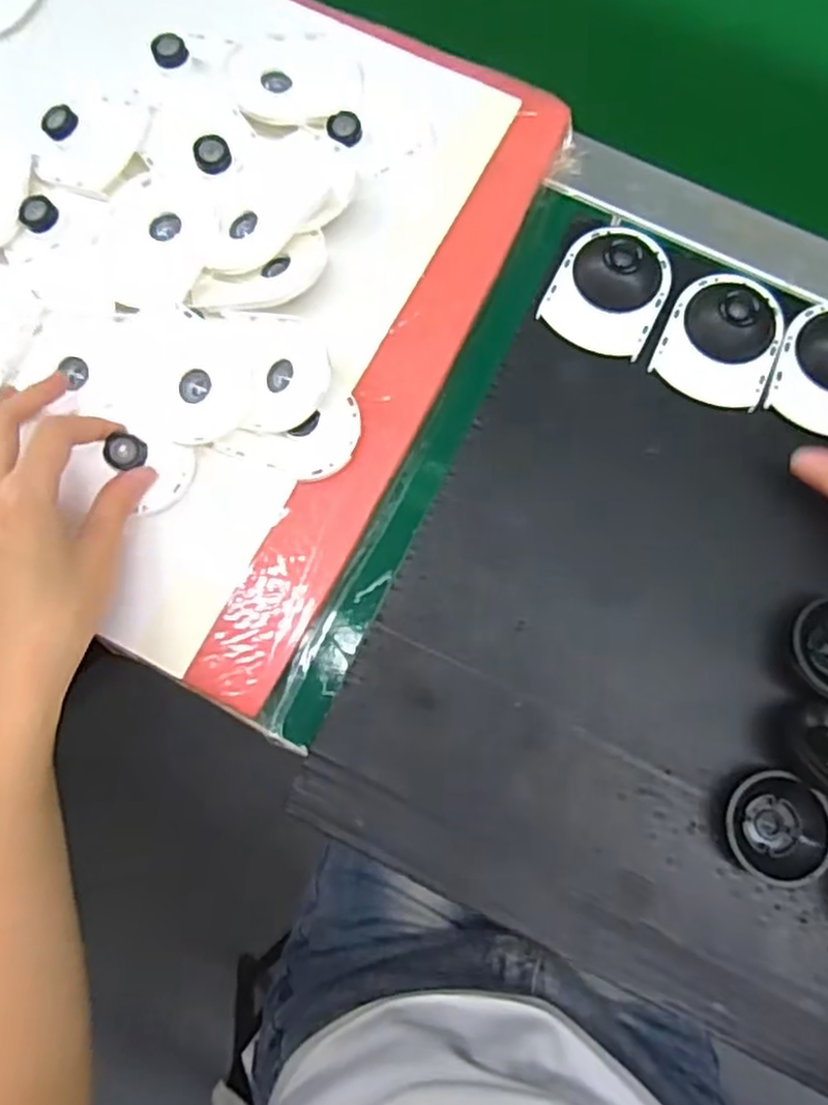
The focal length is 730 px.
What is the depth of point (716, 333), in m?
0.38
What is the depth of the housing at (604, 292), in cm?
40.1
